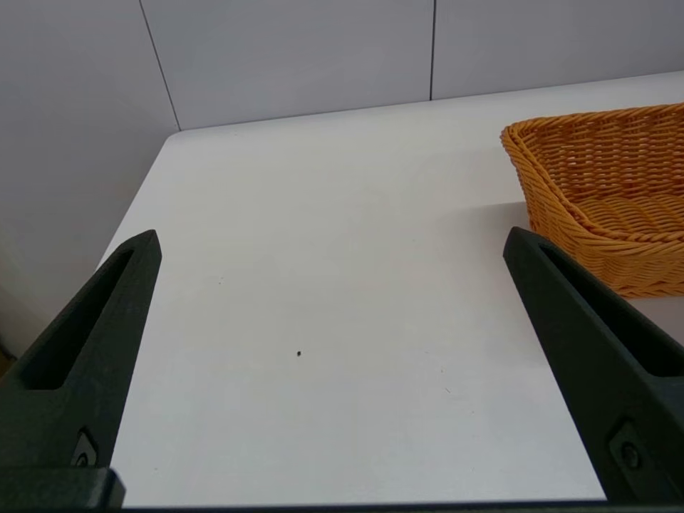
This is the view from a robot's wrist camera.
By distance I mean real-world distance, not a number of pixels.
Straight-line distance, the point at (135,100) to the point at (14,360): 34.2 inches.
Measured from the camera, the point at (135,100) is 27.1 inches away.
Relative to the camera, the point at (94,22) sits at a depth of 24.1 inches.
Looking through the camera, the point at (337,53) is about 26.1 inches away.
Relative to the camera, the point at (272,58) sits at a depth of 26.0 inches.
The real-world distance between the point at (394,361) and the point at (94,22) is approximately 24.2 inches.
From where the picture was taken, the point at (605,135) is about 17.7 inches away.
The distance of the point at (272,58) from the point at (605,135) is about 17.4 inches.
